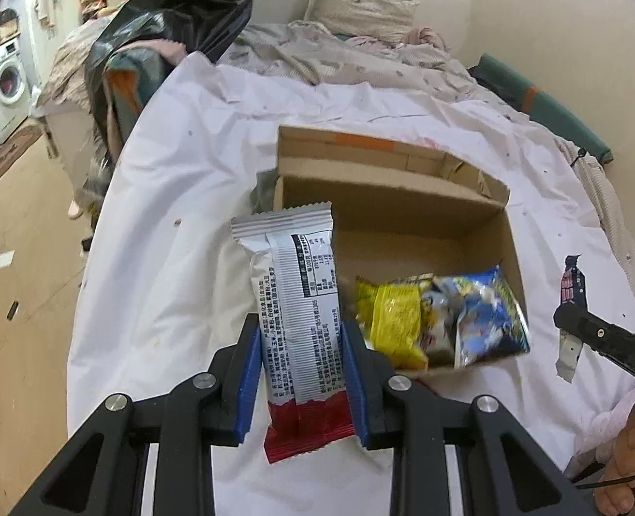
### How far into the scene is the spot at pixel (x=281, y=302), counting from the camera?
0.110 metres

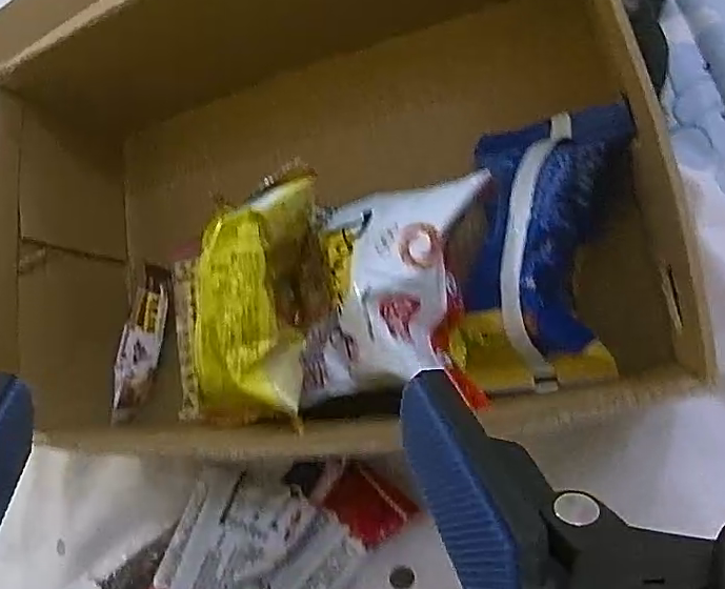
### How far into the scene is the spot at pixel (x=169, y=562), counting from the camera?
0.260 metres

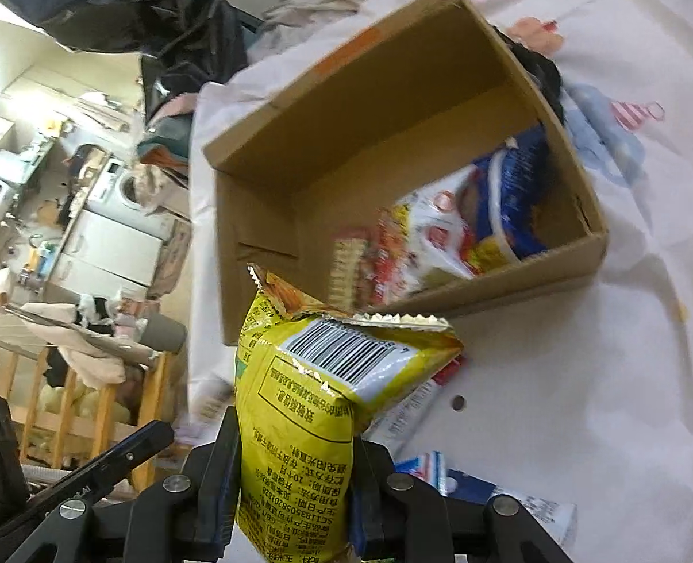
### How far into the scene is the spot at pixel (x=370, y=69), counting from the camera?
0.237 metres

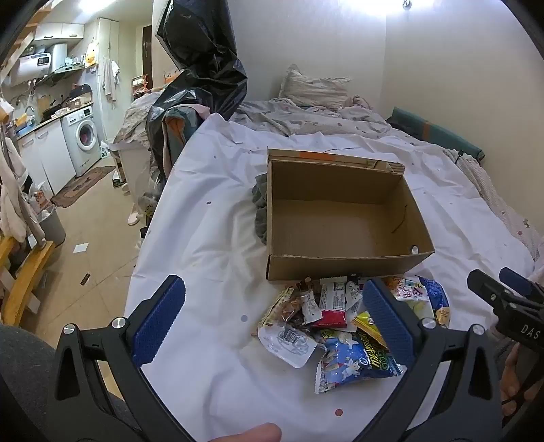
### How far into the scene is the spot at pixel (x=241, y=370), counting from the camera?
0.208 metres

